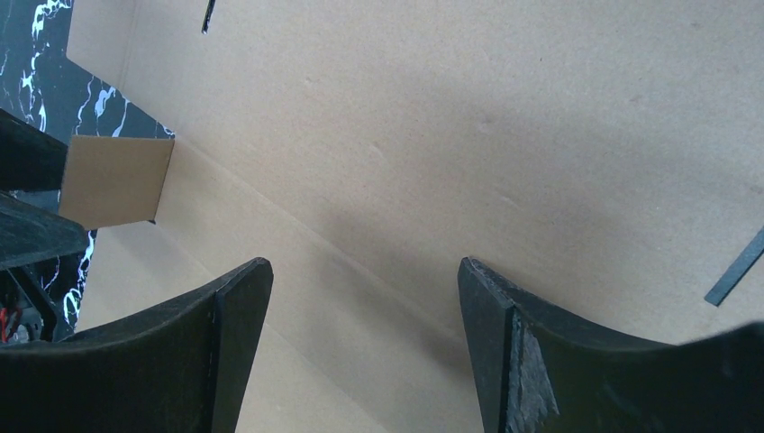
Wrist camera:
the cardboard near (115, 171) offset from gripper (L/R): 5.4 in left
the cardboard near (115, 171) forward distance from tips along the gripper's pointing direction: 2.9 in
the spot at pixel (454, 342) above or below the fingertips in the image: below
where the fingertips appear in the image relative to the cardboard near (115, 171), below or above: below
